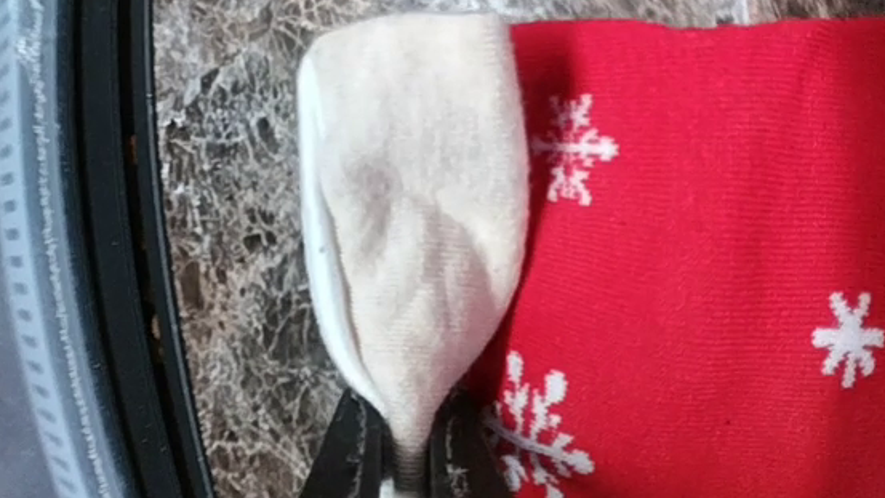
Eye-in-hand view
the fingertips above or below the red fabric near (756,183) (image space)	below
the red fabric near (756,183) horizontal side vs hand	right
